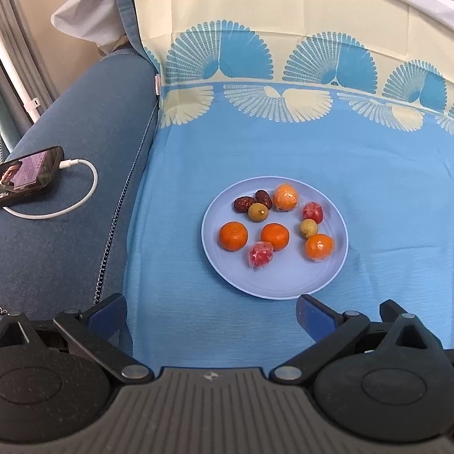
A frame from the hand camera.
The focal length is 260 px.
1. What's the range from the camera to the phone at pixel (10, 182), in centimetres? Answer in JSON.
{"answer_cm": 22.8}
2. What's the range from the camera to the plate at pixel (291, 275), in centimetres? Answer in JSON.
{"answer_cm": 32.1}
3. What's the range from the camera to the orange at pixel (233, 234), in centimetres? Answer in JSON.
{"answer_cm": 33.4}
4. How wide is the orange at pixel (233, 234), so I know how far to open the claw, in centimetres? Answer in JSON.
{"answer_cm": 3.8}
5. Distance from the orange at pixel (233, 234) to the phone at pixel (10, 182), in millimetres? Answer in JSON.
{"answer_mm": 287}
